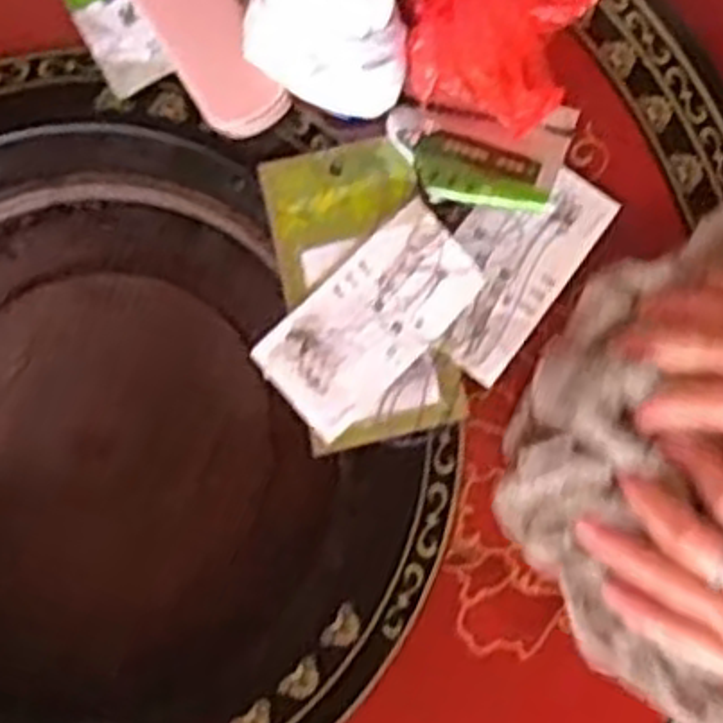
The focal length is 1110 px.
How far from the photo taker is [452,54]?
53.2 centimetres

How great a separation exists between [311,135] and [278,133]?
17 millimetres

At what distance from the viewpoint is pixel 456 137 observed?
556mm

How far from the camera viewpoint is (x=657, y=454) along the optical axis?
0.53 m

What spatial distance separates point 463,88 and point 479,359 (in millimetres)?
134

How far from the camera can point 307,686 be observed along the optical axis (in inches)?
22.56

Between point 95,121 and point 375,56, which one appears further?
point 95,121

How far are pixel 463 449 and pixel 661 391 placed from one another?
104 millimetres

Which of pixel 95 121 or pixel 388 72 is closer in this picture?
pixel 388 72

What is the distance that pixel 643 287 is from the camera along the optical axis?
542 millimetres

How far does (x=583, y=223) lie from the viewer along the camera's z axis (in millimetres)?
561

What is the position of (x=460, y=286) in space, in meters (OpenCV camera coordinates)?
(0.049, -0.037, 0.548)

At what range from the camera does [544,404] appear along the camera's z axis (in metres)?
0.55

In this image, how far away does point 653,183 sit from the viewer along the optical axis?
22.19 inches

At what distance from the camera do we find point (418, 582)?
571 mm

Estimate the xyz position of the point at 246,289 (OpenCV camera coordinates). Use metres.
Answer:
(-0.064, -0.043, 0.664)

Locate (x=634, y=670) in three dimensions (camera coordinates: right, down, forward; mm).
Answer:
(131, 146, 539)

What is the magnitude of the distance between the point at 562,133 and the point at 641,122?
0.143 feet

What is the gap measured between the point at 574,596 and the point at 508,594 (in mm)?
33

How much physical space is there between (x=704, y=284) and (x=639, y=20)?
0.15 meters
